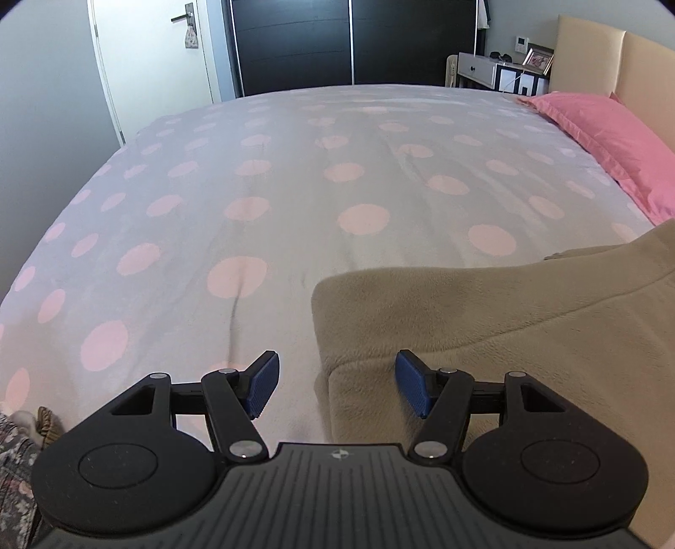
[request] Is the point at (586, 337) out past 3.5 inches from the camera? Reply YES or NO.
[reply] YES
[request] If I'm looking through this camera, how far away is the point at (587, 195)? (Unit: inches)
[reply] 19.3
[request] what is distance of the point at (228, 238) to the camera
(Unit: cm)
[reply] 39.9
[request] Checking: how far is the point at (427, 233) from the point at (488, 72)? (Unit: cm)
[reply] 146.8
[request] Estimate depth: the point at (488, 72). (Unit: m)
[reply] 1.230
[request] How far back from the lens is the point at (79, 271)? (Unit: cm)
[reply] 37.3
